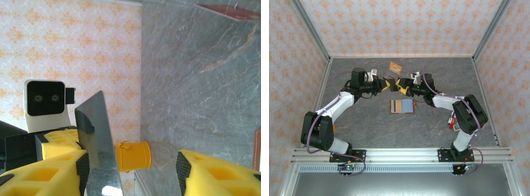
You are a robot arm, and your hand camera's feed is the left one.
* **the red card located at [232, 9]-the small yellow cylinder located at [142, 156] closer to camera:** The red card
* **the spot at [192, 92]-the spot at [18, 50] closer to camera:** The spot at [192, 92]
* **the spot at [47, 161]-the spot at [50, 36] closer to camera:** The spot at [47, 161]
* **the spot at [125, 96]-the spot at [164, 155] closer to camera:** The spot at [164, 155]
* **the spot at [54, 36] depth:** 606 millimeters
